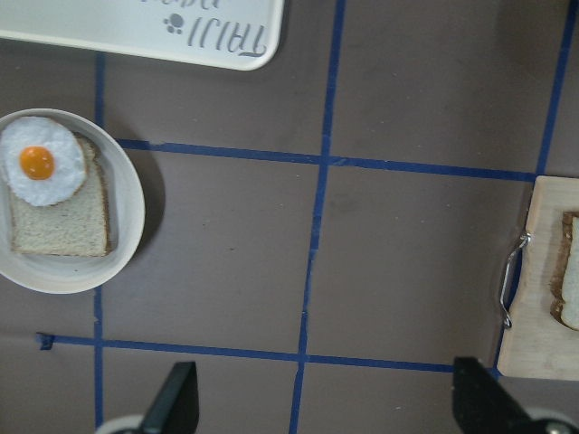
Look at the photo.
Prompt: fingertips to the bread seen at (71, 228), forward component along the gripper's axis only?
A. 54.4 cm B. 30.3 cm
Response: B

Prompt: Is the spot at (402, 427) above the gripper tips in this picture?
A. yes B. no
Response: B

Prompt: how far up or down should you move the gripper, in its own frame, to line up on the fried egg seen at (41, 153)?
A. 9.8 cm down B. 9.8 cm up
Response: B

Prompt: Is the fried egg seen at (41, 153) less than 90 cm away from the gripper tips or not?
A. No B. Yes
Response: B

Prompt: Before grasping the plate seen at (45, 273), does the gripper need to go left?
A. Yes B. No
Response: A

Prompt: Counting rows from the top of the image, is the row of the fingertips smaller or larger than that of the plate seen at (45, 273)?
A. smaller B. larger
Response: B

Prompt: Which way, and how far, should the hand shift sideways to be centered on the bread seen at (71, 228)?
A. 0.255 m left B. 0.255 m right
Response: A

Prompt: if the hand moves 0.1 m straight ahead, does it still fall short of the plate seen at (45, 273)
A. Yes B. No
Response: A

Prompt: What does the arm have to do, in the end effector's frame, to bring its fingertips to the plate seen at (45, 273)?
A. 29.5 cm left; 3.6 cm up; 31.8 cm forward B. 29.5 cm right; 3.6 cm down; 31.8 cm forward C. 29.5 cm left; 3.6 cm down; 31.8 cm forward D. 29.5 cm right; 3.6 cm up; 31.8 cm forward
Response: C

